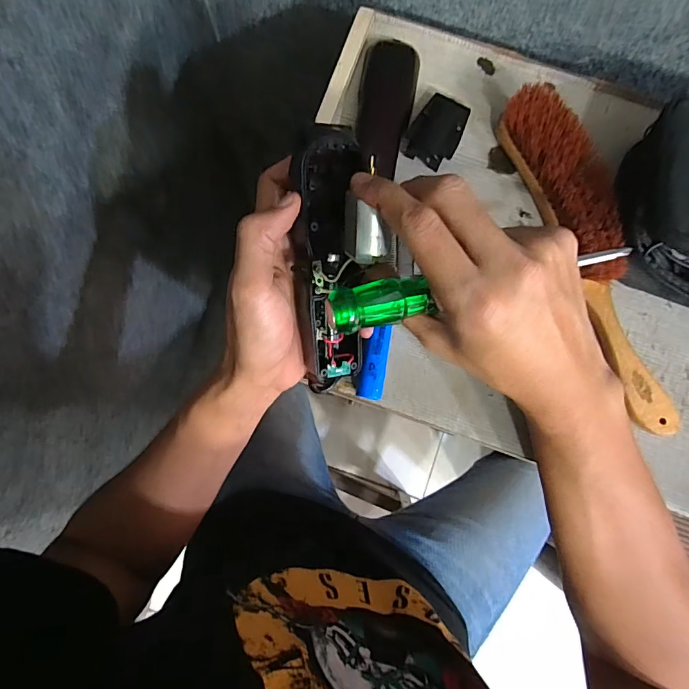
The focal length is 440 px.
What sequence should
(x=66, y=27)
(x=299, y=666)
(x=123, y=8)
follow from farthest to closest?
(x=123, y=8) > (x=66, y=27) > (x=299, y=666)

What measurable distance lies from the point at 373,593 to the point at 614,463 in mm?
283

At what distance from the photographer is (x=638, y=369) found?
12.28 inches

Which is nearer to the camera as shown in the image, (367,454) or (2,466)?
(2,466)

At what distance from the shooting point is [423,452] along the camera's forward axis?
46.98 inches

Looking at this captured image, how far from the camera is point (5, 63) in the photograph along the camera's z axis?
329mm

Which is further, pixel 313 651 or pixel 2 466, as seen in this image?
pixel 2 466

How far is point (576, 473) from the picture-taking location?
0.858ft

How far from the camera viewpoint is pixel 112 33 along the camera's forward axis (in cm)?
42.1

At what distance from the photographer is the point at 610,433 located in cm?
25.7

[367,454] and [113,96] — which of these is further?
[367,454]

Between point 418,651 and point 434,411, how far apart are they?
0.738ft

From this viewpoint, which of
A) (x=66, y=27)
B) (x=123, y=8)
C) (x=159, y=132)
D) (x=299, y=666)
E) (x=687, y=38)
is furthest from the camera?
(x=159, y=132)

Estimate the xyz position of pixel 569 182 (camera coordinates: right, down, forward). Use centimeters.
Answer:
(15.7, -11.3, 30.5)

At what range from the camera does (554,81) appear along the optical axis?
0.353m

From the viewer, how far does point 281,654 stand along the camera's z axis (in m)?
0.279

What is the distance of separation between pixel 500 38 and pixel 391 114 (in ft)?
0.455

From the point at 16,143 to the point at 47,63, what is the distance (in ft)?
0.238

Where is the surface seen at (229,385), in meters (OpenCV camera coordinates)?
(-0.074, 0.027, 0.280)

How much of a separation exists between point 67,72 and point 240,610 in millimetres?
468

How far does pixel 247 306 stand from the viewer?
0.244m

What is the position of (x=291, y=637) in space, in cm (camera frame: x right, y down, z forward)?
(-3.7, 20.3, 30.2)

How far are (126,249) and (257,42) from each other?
287 millimetres
